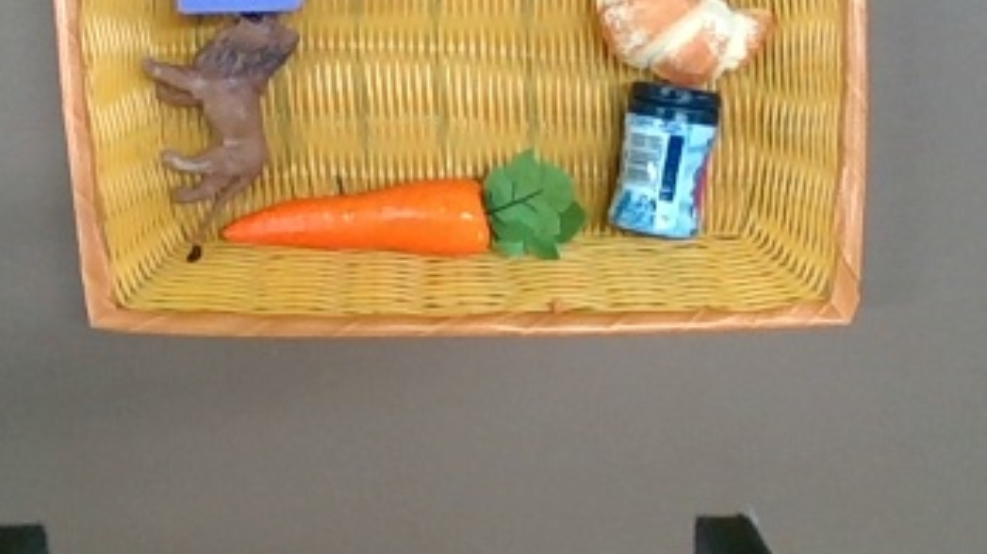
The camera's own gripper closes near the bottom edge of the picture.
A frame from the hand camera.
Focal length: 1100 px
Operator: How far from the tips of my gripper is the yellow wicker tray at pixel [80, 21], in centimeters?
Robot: Something like 42.2 cm.
